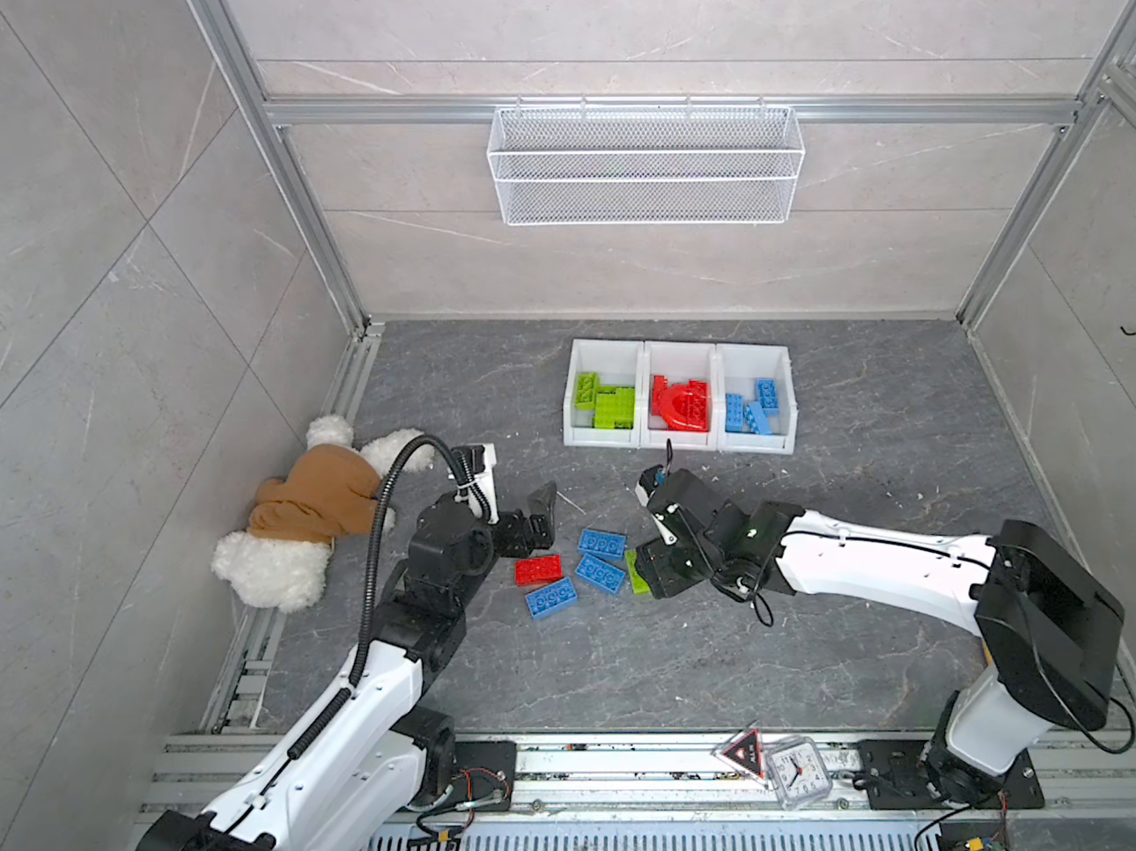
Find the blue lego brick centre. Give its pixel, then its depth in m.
(594, 571), 0.892 m
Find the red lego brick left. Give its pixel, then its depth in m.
(529, 570), 0.893 m
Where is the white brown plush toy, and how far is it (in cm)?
(320, 503), 88.7 cm
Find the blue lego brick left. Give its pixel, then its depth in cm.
(542, 603), 87.2 cm
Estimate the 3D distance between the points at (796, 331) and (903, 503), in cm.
38.0
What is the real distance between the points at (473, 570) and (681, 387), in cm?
50.6
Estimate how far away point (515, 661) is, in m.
0.837
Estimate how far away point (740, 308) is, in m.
1.263
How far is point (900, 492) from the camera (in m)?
0.997
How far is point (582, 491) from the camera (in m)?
0.997
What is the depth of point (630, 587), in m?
0.894
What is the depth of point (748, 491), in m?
0.998
